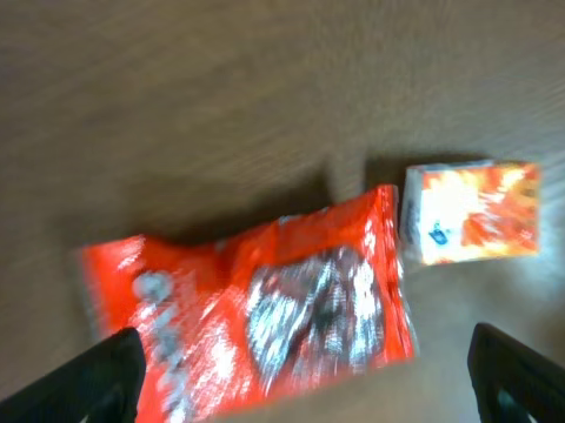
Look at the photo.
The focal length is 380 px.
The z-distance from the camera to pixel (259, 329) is 0.192 m.
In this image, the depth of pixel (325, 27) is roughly 0.213 m.
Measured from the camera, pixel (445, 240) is 0.203 m away.
